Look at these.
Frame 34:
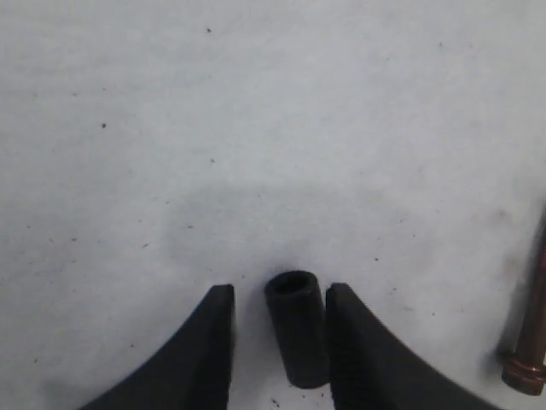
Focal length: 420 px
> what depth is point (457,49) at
about 5.6 inches
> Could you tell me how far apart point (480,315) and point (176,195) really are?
about 5.2 inches
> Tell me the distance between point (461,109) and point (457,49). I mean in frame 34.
about 0.8 inches
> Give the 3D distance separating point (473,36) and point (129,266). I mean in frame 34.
about 5.4 inches
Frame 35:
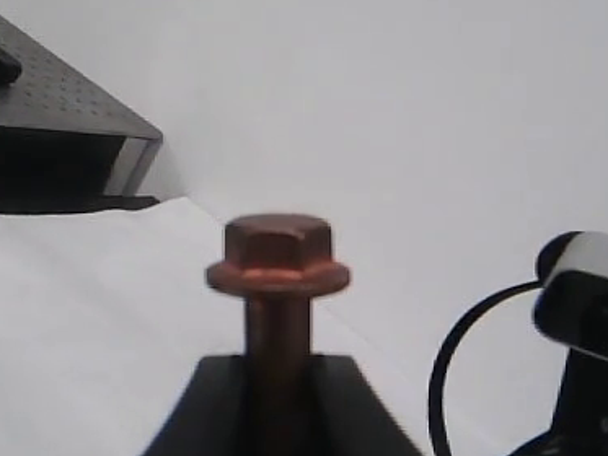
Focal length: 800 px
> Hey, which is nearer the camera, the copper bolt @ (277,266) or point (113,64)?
the copper bolt @ (277,266)
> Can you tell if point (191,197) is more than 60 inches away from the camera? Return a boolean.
false
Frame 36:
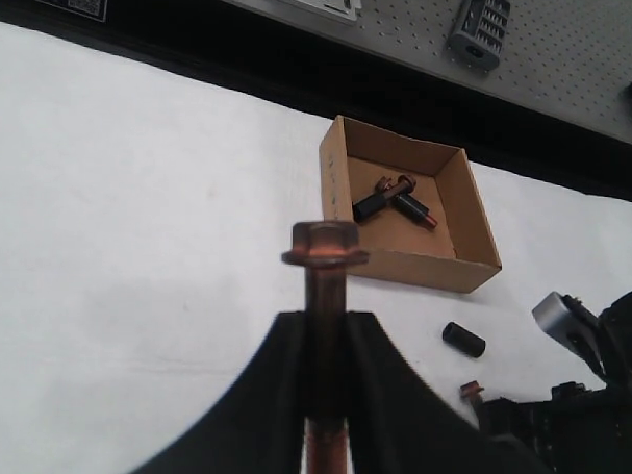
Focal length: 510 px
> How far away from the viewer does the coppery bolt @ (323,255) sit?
about 4.3 inches
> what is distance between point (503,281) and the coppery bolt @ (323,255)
about 17.9 inches
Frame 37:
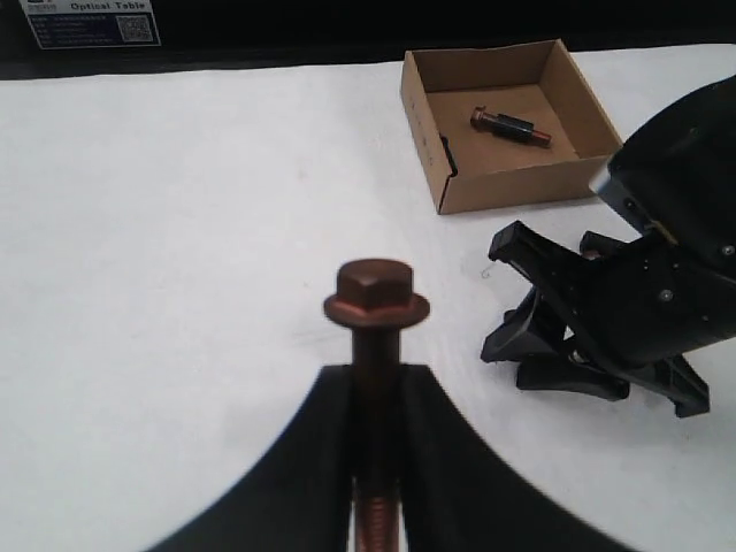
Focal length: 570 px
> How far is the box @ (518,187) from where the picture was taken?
about 17.7 inches
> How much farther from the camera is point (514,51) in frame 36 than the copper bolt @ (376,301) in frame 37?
23.2 inches
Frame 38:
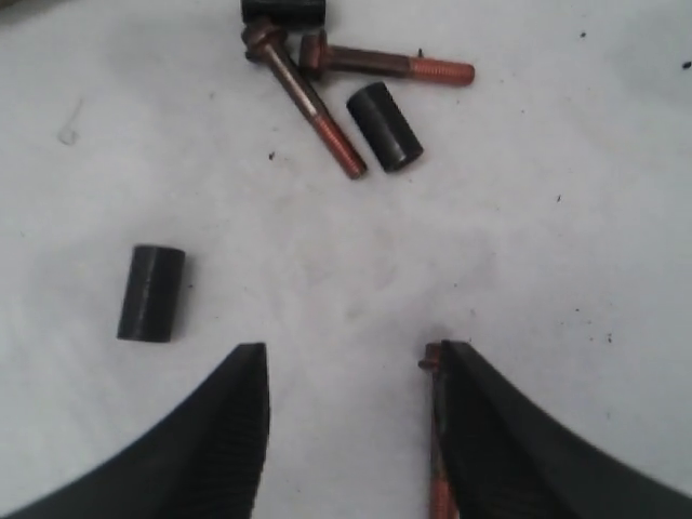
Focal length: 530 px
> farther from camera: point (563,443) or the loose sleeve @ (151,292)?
the loose sleeve @ (151,292)
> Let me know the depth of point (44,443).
about 7.3 inches
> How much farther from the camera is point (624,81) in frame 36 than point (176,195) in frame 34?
25.4 inches
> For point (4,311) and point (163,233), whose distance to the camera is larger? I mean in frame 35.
point (163,233)
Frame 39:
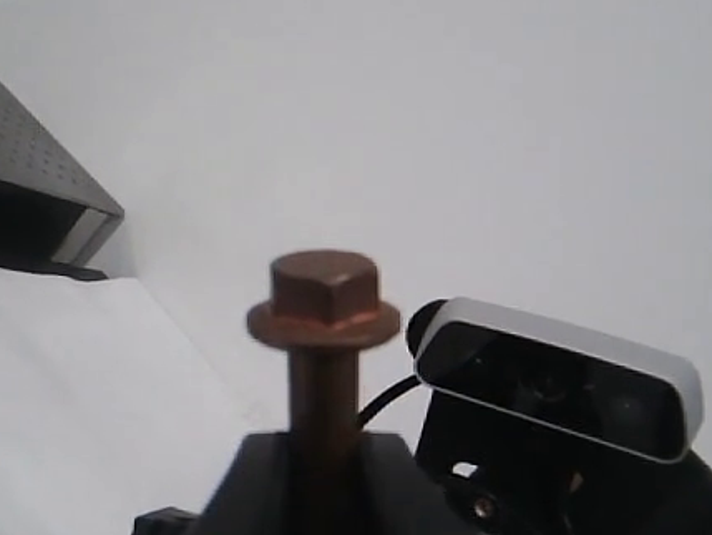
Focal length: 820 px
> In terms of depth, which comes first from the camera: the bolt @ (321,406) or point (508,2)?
the bolt @ (321,406)
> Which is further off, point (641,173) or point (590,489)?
point (641,173)
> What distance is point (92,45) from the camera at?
about 35.5 inches
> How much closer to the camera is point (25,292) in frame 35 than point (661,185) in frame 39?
6.3 inches
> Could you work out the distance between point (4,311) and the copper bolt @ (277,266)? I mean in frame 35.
about 18.3 inches
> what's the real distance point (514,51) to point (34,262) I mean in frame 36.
about 24.7 inches
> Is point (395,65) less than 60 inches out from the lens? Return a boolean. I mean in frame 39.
true
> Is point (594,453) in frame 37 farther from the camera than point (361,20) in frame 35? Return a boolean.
false
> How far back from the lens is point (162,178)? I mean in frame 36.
about 16.8 inches
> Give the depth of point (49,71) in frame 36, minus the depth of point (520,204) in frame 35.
-10.8 inches
